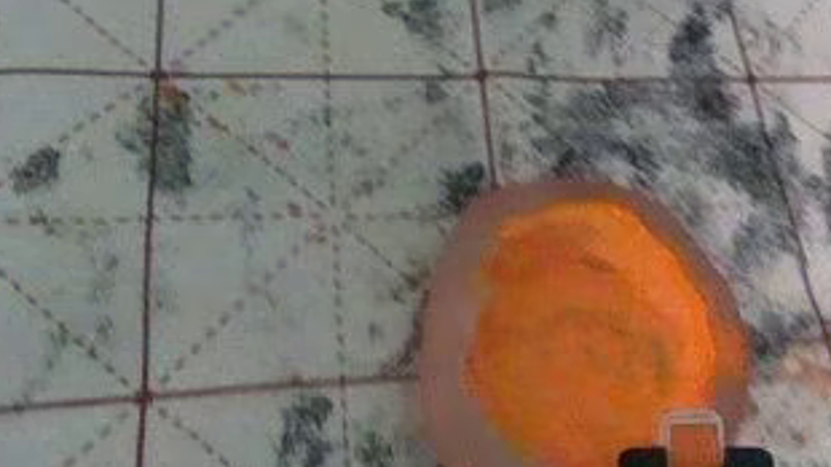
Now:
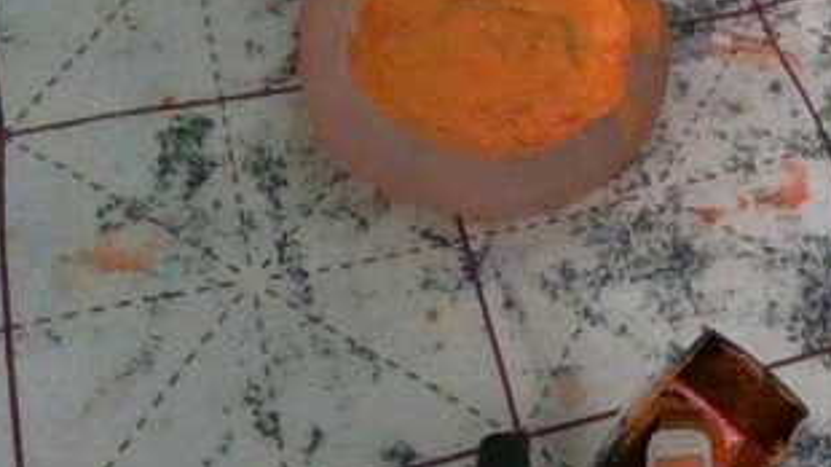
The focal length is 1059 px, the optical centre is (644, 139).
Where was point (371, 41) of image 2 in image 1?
[486, 349]
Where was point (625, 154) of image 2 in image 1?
out of view
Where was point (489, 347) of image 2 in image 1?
out of view
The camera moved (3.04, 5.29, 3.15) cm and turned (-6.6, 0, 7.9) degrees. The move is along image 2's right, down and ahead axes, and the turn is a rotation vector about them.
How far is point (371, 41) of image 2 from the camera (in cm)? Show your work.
Same point in image 1: (486, 349)
Lens distortion: small
With the camera's turn undone = (486, 349) rotated by (6.6, 0, -7.9) degrees = (510, 244)
Shift in y = 244 - 41 = 203 px
Pixels from centre = 244 - 139 = 105 px
Depth = (focal length · move down - pixels from centre · move ahead) / shift = (1059 · 5.29 - 105 · 3.15) / 203 = (5602.11 - 330.75) / 203 = 5271.36 / 203 = 26.0 cm
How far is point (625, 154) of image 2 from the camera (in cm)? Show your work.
Same point in image 1: out of view, so can't triangulate
Depth by eye ≈ 26.4 cm
